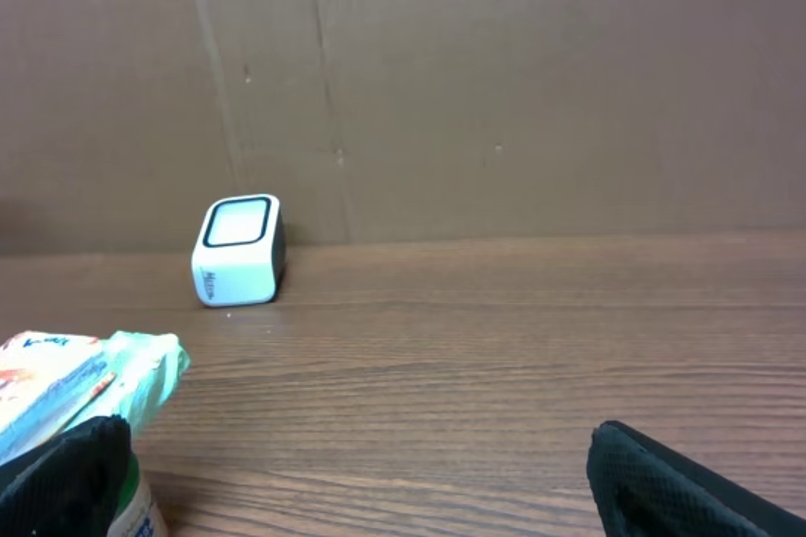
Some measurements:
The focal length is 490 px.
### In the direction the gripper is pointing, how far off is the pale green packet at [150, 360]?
143 mm

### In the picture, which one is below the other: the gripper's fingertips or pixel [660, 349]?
the gripper's fingertips

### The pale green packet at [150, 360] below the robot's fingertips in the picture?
no

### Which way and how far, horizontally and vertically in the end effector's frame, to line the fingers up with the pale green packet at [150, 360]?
left 114 mm, down 83 mm

